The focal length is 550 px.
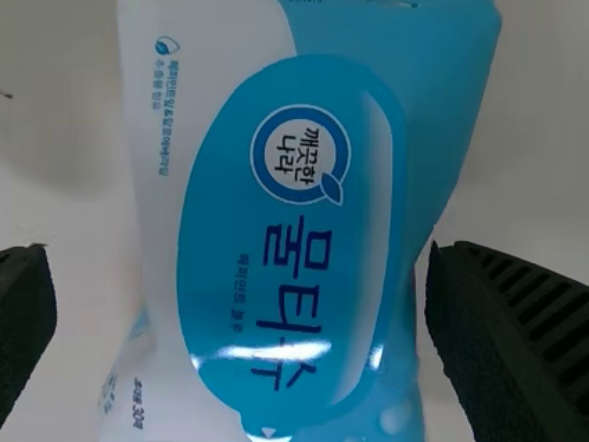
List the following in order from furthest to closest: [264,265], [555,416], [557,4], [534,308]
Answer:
1. [557,4]
2. [264,265]
3. [534,308]
4. [555,416]

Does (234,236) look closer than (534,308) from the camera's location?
No

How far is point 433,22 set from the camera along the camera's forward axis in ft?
0.37

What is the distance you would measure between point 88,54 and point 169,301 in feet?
0.28

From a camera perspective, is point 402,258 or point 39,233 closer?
point 402,258

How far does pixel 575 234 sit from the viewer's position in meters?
0.17

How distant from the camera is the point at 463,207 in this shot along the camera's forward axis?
17.1 cm

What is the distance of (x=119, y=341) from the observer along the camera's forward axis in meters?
0.17

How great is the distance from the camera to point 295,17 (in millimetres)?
111

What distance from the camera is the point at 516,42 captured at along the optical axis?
6.39 inches

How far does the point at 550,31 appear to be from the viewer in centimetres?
16.2

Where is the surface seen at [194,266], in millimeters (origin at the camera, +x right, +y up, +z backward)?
(-21, -9, -112)

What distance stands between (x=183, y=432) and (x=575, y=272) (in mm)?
132

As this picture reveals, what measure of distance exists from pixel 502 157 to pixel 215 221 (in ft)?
0.33

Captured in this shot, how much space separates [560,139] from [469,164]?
0.03 m

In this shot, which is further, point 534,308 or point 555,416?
point 534,308

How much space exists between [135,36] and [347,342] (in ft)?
0.25

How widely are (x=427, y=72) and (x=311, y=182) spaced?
0.03 meters

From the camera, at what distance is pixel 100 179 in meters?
0.17

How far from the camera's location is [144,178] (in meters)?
0.11

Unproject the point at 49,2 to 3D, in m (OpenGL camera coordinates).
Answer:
(-0.071, 0.064, -0.155)

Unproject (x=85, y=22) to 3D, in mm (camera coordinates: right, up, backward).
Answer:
(-61, 58, -157)

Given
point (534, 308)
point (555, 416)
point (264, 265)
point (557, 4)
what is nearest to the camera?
point (555, 416)
